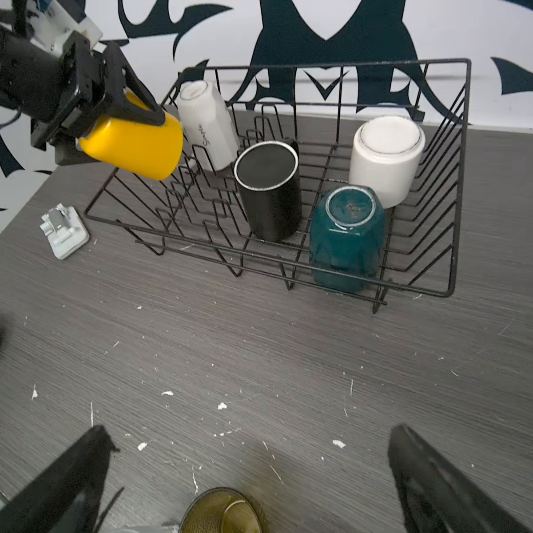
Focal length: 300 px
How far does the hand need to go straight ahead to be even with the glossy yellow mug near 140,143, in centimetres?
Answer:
around 30.0 cm
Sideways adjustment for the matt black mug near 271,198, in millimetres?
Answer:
right: 28 mm
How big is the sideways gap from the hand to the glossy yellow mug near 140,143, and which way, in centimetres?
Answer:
left: 12.1 cm
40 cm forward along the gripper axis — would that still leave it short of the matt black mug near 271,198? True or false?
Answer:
false
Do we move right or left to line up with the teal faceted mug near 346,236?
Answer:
right
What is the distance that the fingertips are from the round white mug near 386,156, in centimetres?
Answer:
around 35.4 cm
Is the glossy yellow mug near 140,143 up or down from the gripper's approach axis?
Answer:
up
